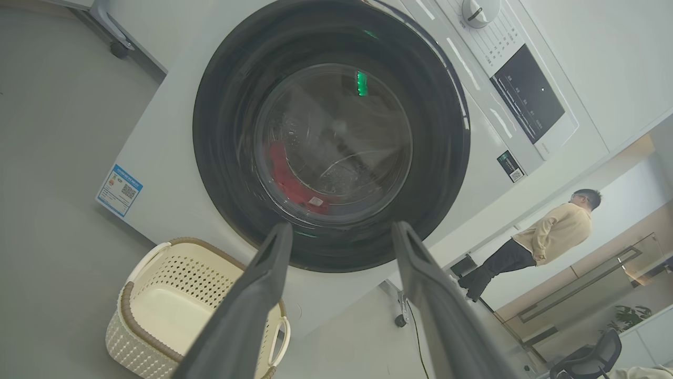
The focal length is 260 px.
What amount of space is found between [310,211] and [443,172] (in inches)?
8.88

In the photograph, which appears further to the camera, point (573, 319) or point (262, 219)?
point (573, 319)

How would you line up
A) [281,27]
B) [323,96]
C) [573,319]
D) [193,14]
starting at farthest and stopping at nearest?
1. [573,319]
2. [193,14]
3. [323,96]
4. [281,27]

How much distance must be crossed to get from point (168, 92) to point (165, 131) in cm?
5.8

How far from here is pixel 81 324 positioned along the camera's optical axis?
337 millimetres

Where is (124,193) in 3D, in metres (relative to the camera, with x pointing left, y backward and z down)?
(0.364, -0.429, 0.017)

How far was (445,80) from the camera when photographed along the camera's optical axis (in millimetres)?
323

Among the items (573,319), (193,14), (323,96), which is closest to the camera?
(323,96)

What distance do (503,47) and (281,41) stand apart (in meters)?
0.292

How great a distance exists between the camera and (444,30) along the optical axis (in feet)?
1.070

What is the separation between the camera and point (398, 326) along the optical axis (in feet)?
3.437

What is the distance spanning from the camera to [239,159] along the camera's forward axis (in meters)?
0.387

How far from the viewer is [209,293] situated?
469 millimetres

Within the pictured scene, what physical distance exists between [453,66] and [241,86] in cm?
28.7

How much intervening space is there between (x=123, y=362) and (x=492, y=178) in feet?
1.918

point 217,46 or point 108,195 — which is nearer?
point 217,46

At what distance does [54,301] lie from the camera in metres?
0.329

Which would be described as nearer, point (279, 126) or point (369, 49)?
point (369, 49)

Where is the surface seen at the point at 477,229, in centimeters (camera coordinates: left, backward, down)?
(-55.5, -101.5, 18.2)

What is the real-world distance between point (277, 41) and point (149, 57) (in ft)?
2.285

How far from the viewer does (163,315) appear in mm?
427

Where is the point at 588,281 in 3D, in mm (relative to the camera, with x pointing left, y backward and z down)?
(-2622, -2576, 1023)

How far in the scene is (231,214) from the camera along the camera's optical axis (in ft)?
1.303
